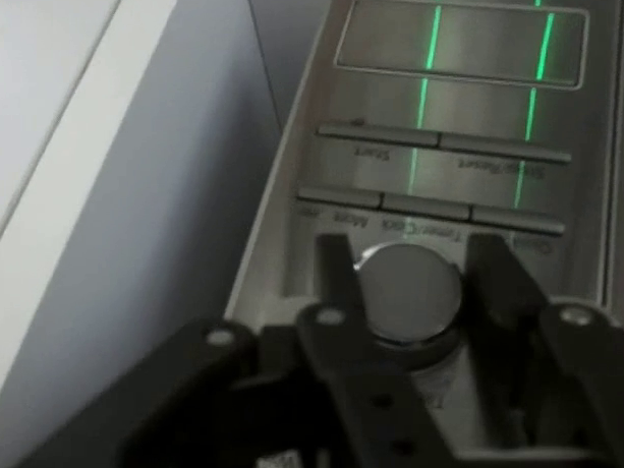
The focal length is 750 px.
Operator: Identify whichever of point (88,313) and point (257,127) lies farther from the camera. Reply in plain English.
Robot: Between point (88,313) and point (257,127), the one lying at greater depth is point (257,127).
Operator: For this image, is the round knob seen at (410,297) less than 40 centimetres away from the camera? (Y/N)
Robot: Y.
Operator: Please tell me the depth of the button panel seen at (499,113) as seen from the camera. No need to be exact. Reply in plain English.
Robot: The range from the camera to the button panel seen at (499,113) is 21 centimetres.
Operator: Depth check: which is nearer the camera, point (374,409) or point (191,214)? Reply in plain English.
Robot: In this photo, of point (374,409) and point (191,214), the one closer to the camera is point (374,409).
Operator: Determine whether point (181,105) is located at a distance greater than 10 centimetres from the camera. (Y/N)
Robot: Y.
